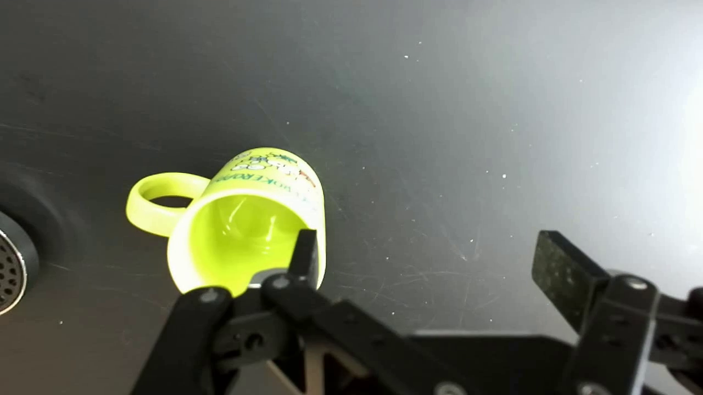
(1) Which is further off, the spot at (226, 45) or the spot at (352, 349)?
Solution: The spot at (226, 45)
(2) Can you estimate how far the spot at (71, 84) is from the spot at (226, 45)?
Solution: 10.8 cm
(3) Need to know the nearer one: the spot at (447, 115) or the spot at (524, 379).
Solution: The spot at (524, 379)
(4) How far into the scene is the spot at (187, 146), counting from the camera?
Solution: 29.1 cm
